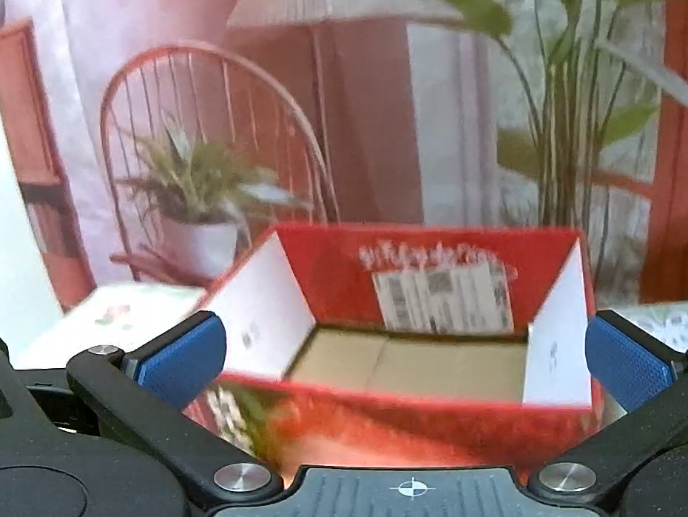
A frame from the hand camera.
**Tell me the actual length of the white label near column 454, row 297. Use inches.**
5

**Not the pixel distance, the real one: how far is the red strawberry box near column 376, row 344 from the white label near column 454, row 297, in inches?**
4

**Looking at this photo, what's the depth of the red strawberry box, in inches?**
21

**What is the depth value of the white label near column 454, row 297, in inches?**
20

